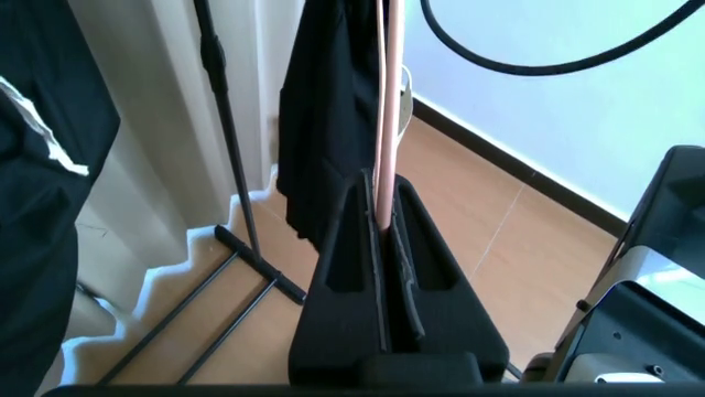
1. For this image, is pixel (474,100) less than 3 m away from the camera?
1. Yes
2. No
1
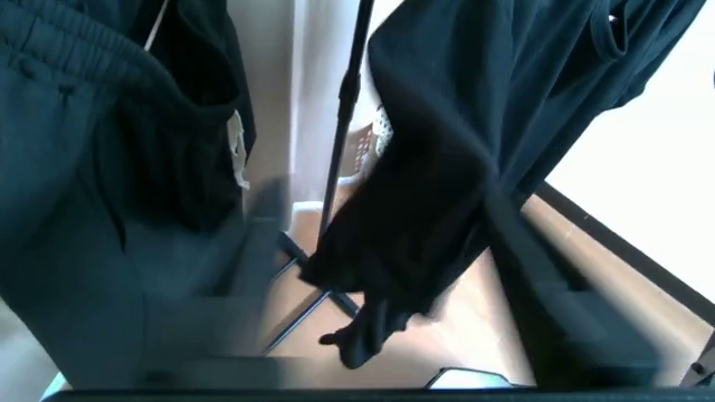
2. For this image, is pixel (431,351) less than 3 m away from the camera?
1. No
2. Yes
2
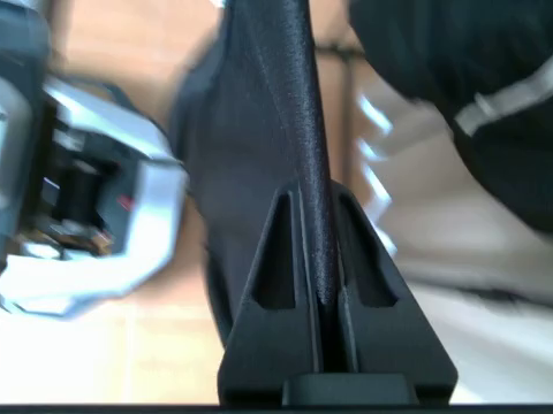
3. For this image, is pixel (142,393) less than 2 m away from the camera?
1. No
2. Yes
2
